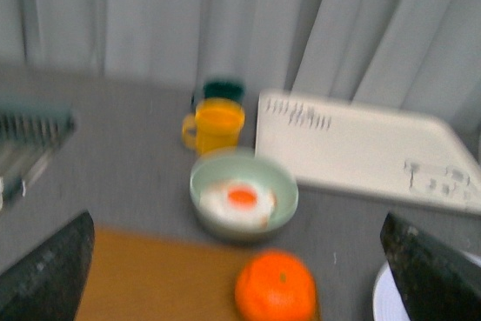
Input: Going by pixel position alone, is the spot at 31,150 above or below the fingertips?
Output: above
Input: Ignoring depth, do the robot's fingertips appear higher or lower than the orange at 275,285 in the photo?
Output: higher
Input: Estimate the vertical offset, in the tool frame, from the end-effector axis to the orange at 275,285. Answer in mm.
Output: 190 millimeters down
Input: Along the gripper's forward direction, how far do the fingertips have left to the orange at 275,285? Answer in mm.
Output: roughly 133 millimeters
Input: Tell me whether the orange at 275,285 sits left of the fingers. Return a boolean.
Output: false
